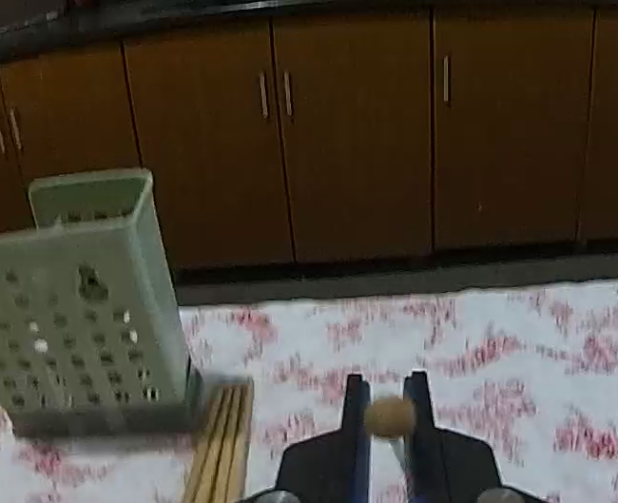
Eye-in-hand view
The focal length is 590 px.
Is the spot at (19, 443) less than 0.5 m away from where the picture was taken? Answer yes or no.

yes

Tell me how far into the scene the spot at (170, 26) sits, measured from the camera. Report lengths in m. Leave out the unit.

1.29

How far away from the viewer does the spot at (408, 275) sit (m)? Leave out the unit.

1.59

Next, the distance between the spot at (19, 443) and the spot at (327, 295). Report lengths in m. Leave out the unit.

1.25

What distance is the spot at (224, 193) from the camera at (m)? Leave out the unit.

1.50

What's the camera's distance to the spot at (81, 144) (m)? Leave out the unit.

1.44

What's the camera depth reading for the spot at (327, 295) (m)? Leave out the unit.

1.55

